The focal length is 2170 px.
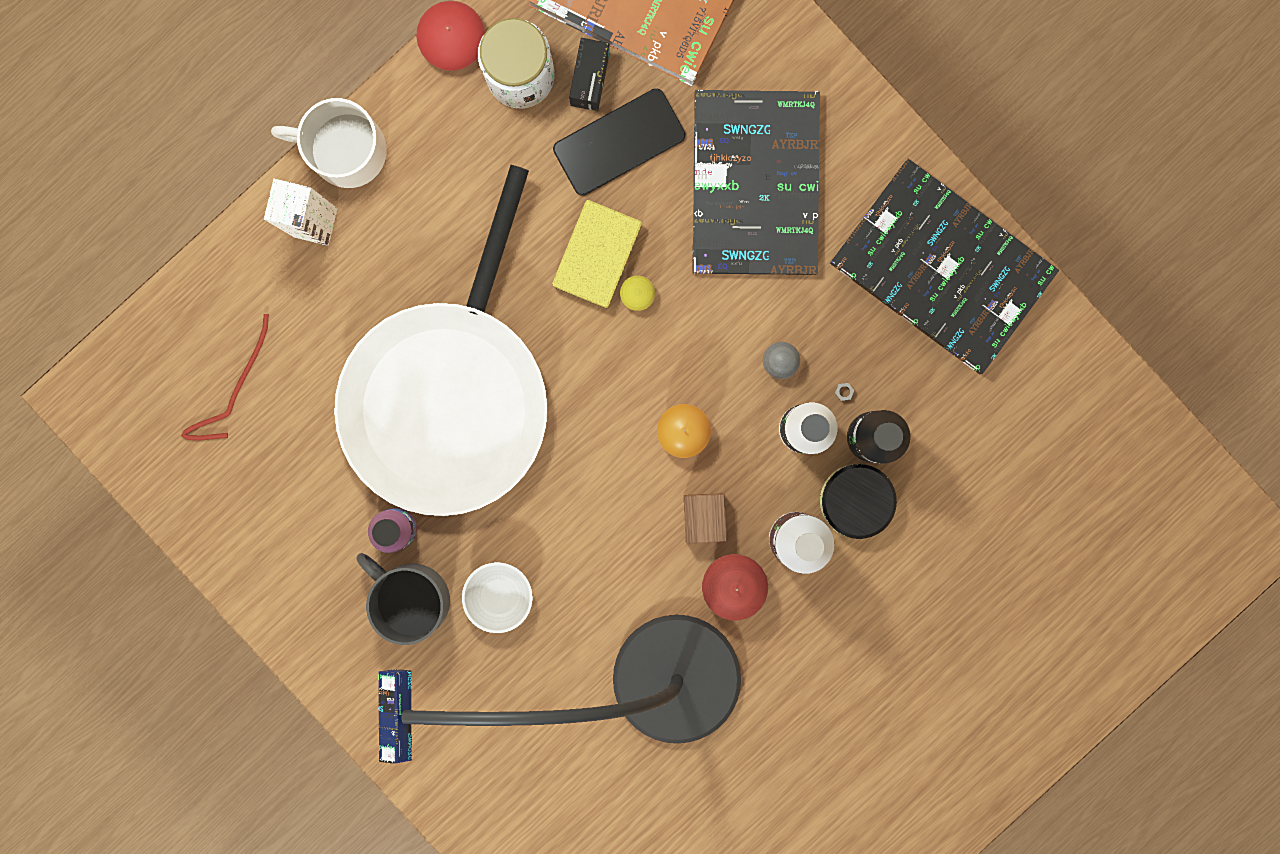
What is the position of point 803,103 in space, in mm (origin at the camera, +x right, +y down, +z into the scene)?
(187, -369, 2475)

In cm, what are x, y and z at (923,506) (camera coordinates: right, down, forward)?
(32.6, 9.1, 249.1)

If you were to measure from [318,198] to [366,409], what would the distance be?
0.268 metres

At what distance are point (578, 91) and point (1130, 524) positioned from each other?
0.801 m

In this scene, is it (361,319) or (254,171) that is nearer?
(361,319)

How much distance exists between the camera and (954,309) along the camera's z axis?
2468 mm

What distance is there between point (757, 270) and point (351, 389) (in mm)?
482

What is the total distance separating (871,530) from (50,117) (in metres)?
1.424

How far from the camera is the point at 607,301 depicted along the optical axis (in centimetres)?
245.9

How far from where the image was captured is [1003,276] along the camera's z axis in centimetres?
246.8

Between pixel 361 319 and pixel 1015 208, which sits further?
pixel 1015 208

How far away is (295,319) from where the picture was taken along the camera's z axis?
249.1cm

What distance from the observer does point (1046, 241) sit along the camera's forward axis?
3.139m

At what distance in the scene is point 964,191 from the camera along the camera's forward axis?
249.4cm

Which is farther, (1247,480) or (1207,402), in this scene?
(1207,402)

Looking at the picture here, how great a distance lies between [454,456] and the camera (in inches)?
97.89

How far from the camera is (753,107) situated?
247.5cm
